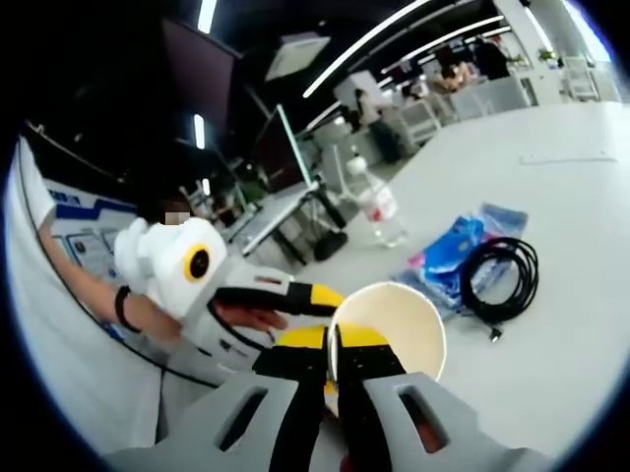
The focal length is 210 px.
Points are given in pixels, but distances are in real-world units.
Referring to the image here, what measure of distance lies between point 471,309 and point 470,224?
119 mm

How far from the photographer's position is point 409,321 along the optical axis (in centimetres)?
11.1

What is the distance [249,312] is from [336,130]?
4.386m

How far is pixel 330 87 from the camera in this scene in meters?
3.539

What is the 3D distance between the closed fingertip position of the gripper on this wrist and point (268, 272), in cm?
8.5

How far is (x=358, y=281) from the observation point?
1.176 feet

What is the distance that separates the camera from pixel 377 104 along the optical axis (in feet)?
10.238

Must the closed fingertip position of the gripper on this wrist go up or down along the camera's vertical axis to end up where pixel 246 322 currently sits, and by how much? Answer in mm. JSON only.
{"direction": "down", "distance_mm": 35}

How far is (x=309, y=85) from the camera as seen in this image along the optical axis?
3.631 m

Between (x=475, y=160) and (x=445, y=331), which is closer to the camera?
(x=445, y=331)

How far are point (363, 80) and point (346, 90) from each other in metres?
0.447

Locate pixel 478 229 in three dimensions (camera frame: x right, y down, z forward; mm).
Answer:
(205, -2, 222)

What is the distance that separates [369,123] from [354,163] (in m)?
3.504

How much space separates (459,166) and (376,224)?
34.0cm

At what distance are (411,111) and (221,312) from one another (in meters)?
2.874

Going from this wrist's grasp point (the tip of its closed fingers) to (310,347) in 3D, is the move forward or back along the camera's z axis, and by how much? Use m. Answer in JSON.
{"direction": "back", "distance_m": 0.050}

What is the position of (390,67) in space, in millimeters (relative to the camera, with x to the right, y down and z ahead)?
(1111, -2748, 2573)

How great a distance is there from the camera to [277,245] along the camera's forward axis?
1775 mm

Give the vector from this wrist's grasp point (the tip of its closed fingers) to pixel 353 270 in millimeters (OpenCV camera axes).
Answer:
(46, 21, 267)

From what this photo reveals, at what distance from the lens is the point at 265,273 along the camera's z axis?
0.181 m

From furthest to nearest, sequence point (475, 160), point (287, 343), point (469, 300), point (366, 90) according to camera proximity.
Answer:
point (366, 90), point (475, 160), point (469, 300), point (287, 343)

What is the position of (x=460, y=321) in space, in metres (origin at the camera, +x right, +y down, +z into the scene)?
(0.152, 0.101, 0.182)

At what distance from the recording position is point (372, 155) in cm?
374.0

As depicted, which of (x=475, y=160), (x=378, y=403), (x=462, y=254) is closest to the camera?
(x=378, y=403)

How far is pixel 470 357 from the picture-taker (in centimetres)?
14.0

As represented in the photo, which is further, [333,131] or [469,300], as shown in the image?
[333,131]

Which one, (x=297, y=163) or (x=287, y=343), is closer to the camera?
(x=287, y=343)
